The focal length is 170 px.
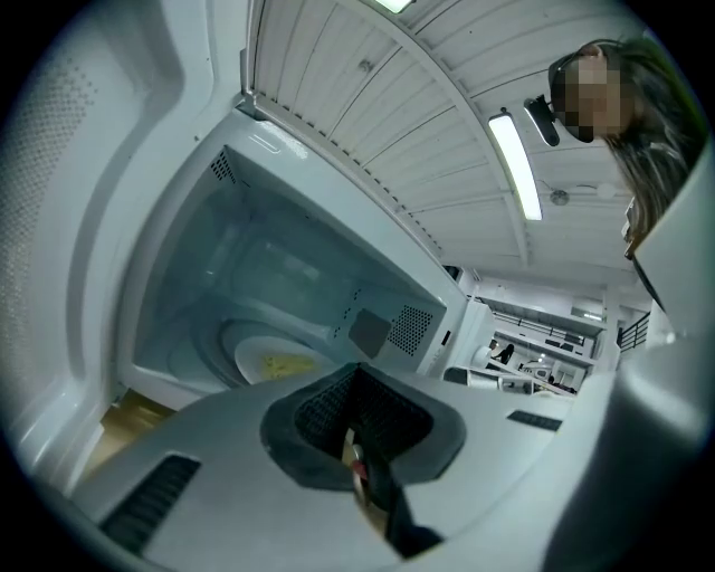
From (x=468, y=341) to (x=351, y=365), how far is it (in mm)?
195

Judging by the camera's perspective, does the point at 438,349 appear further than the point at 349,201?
Yes

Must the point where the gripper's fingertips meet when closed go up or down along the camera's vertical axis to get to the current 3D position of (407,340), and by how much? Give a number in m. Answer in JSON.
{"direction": "down", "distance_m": 0.031}

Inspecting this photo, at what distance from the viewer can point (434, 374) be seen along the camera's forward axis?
0.211 m

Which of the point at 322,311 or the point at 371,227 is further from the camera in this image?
the point at 322,311

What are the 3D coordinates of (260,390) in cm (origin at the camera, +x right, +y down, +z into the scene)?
(-4.6, 5.2, 6.7)

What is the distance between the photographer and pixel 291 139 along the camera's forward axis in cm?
9.6

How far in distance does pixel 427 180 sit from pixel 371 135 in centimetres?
101.3

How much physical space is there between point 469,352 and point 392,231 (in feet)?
0.673

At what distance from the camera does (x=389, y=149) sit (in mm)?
1944

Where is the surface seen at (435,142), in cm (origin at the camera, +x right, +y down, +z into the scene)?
(91.1, -164.8, 152.8)

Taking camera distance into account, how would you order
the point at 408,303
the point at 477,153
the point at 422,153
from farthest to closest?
1. the point at 422,153
2. the point at 477,153
3. the point at 408,303

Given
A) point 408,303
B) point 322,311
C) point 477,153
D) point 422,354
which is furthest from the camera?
point 477,153

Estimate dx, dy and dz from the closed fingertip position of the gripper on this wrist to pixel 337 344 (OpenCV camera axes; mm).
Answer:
(-49, 80, 242)

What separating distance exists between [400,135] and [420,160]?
423 millimetres

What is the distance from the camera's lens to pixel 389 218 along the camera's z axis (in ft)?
0.472

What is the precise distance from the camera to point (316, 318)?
0.398 m

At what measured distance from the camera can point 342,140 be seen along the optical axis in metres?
2.108

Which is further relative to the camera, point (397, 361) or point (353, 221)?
point (397, 361)

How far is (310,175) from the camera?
108 millimetres

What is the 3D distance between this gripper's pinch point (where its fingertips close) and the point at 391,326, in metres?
0.165

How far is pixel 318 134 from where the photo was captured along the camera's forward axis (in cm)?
210.4

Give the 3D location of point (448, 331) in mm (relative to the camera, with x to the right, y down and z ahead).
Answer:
(127, 67, 214)

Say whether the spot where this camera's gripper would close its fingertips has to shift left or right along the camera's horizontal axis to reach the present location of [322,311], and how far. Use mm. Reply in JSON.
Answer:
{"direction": "left", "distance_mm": 92}

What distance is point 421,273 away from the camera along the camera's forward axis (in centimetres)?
17.5

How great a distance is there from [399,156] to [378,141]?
36.4cm

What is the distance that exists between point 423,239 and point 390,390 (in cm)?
381.5
